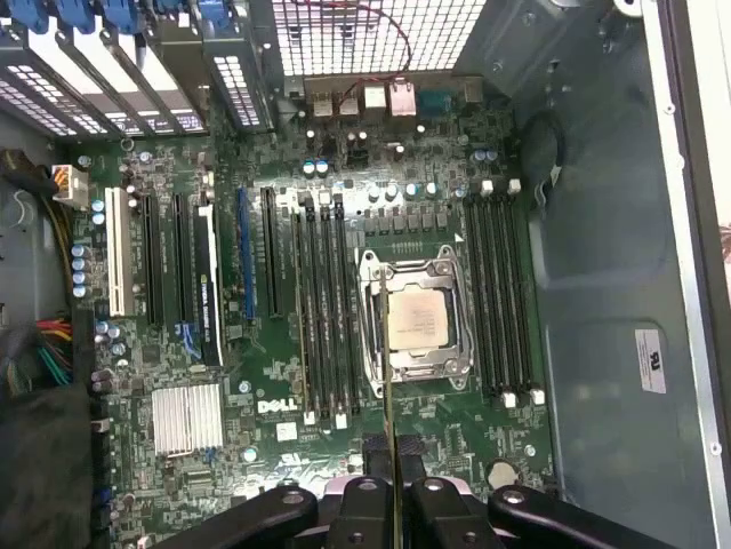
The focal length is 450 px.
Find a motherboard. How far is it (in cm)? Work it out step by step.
Position in the image: (242, 262)
Opposite edges: (95, 340), (533, 279)
Span in pixels = √((533 − 95)² + (340 − 279)²) = 442 px
Physical span ≈ 30.6 cm
Distance from the camera = focal length × physical span / span in pixels = 450 × 30.6 / 442 = 31.2 cm
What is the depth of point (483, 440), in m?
0.318
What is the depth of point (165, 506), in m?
0.299
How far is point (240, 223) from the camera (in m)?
0.306
